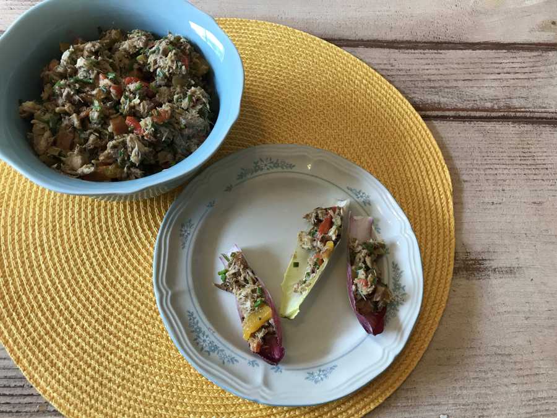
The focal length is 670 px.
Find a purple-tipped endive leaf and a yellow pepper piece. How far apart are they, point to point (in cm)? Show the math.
Purple-tipped endive leaf: at (269, 340), depth ≈ 49.4 cm
Yellow pepper piece: at (256, 320), depth ≈ 49.6 cm
Gap across the image ≈ 1.8 cm
Depth gap = 49.6 − 49.4 = 0.2 cm
Straight-line distance = √(gap across the image² + depth gap²) = √(1.8² + 0.2²) = 1.8 cm
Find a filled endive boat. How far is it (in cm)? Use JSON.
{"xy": [366, 275], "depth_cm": 50.5}
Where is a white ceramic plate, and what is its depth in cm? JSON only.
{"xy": [268, 243], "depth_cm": 53.4}
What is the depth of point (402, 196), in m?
0.564
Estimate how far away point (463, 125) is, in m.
0.608
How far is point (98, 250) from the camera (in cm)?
53.2
